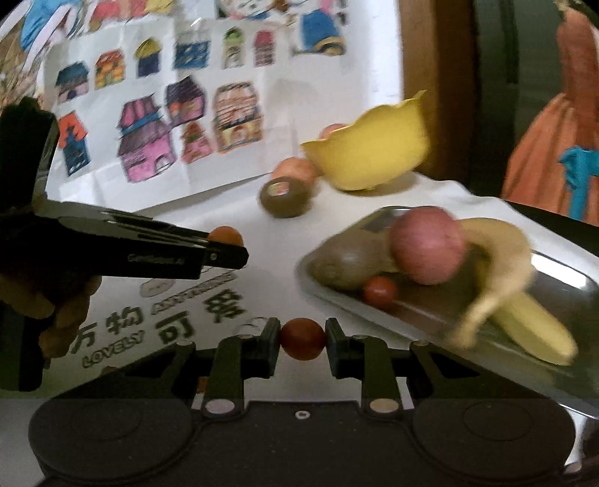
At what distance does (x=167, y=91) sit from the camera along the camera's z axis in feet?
0.95

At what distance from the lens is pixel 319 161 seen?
0.40 m

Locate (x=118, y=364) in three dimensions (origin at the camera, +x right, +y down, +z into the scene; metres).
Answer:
(-0.146, 0.083, 0.175)

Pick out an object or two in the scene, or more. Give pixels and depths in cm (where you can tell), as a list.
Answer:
- metal tray [554, 270]
- small red tomato [302, 339]: 11.7 cm

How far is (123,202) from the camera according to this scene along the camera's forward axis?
0.31 meters

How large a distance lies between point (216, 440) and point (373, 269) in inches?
7.33

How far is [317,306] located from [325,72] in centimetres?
42.5

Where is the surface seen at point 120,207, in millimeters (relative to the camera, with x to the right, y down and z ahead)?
(-243, -69, 312)

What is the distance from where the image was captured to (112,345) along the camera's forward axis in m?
0.19

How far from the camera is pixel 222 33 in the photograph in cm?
29.0

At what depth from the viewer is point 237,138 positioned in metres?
0.39

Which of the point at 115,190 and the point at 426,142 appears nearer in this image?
the point at 115,190

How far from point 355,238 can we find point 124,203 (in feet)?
0.98

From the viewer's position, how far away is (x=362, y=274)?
21.1 centimetres

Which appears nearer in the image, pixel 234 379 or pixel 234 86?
pixel 234 379

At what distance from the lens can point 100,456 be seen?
1.26 inches

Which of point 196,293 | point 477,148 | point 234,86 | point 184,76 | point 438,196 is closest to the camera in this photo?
point 196,293

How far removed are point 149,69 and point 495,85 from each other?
0.72 metres
